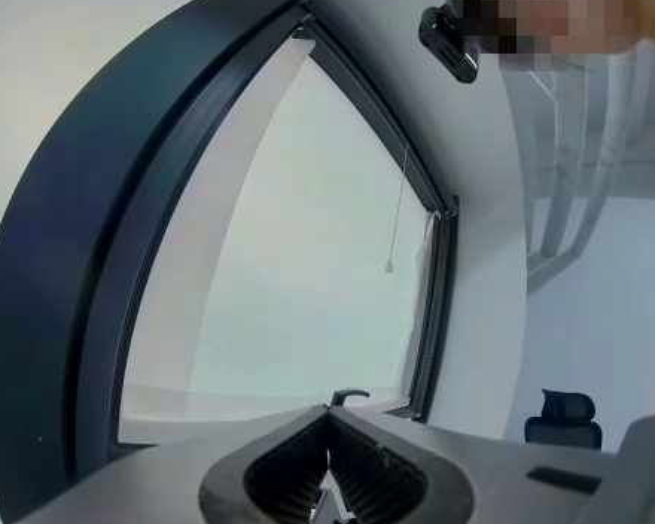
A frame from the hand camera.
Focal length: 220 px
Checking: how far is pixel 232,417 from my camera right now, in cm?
27.8 centimetres
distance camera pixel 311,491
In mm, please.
71 millimetres
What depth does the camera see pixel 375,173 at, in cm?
58.9 centimetres
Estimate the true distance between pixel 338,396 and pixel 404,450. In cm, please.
41.2 centimetres
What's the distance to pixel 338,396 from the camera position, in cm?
40.7 centimetres
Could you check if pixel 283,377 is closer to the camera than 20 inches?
Yes
